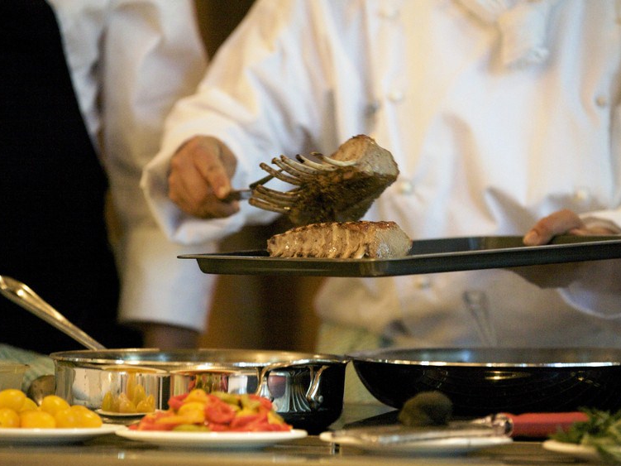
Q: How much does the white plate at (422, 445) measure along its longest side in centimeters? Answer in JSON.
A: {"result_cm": 17}
